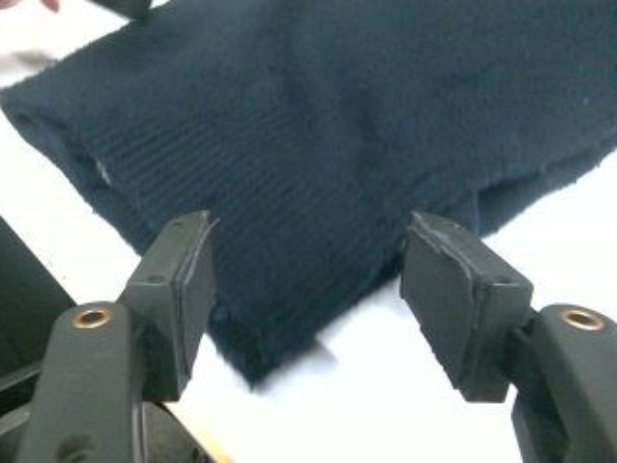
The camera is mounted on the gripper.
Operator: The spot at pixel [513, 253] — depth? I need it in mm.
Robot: 151 millimetres
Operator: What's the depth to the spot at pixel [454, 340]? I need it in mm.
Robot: 82 millimetres
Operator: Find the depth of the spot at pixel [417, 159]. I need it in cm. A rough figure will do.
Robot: 17 centimetres
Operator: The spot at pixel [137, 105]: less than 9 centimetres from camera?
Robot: no
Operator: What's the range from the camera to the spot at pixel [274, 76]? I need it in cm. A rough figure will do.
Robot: 20 centimetres
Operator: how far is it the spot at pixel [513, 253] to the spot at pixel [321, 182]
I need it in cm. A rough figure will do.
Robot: 7 centimetres
